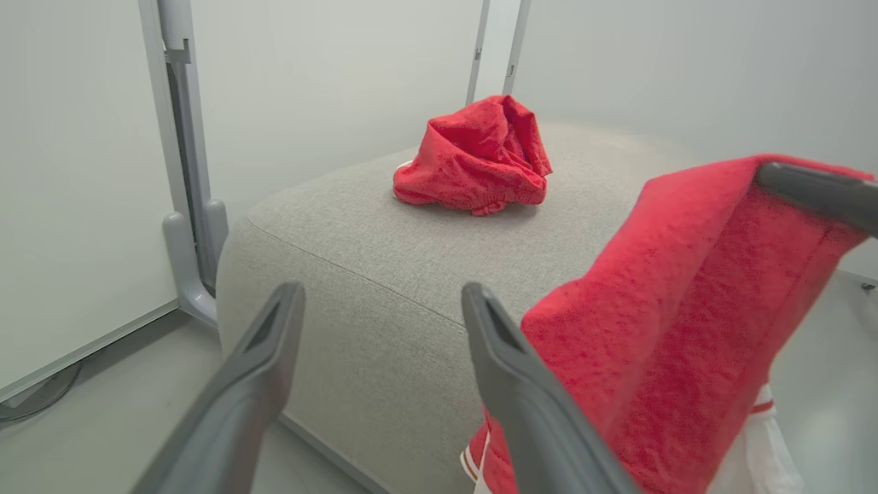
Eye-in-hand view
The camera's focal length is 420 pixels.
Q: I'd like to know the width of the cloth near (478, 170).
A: 10.9 cm.
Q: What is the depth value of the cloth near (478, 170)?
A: 41.4 cm.
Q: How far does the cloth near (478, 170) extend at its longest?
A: 16.2 cm.
